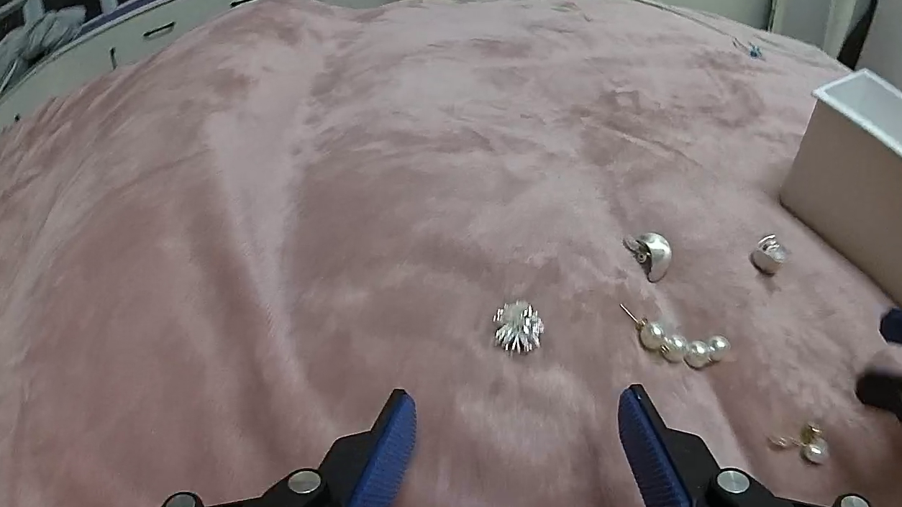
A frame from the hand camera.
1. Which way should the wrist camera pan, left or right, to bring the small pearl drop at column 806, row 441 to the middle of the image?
right
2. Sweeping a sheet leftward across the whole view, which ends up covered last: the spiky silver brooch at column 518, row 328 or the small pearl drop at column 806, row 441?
the spiky silver brooch
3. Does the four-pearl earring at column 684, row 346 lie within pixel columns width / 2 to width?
yes
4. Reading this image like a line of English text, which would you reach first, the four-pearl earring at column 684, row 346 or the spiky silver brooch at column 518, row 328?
the spiky silver brooch
